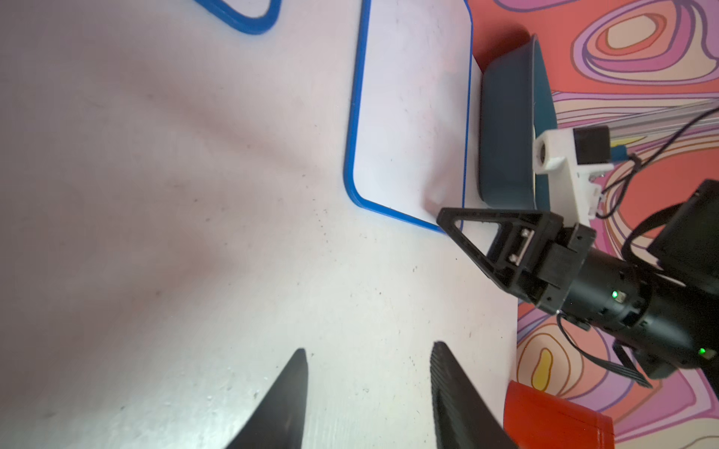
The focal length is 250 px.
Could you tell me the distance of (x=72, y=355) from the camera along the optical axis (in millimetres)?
83

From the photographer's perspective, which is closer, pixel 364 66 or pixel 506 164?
pixel 364 66

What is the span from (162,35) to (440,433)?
0.17 metres

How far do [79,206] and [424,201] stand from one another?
0.773 ft

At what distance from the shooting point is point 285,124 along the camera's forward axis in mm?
141

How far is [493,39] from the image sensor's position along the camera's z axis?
39.4 centimetres

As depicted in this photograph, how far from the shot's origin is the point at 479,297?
0.38 meters

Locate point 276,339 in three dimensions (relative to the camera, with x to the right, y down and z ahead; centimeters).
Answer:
(-4.6, 6.0, 13.6)

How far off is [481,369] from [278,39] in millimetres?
461

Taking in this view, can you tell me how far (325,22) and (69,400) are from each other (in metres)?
0.21

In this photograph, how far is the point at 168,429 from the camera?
101mm

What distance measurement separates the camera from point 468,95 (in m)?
0.35

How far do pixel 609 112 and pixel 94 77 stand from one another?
2.567 feet

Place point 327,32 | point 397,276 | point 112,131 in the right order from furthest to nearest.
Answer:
point 397,276 > point 327,32 > point 112,131

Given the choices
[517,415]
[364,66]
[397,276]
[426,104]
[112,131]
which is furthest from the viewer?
[517,415]

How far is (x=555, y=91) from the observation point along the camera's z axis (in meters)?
0.49

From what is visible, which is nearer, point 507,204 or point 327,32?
point 327,32

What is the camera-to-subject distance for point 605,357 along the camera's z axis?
0.51 m

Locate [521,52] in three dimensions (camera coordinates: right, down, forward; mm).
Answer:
(225, -222, 353)

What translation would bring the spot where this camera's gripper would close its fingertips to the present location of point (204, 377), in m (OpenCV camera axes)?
(-0.069, 0.014, 0.015)

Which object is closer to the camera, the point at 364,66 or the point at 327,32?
the point at 327,32

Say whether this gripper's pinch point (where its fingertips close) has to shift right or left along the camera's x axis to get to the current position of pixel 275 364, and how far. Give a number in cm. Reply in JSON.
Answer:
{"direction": "left", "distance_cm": 4.7}

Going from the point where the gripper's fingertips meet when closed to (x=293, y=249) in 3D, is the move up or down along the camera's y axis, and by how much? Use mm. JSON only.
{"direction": "up", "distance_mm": 35}

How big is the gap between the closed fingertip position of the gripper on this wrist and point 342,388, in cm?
9.7

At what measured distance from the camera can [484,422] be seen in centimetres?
6.1

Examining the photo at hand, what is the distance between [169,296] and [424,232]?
0.21m

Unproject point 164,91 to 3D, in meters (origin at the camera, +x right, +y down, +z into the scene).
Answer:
(-0.079, -0.049, 0.101)
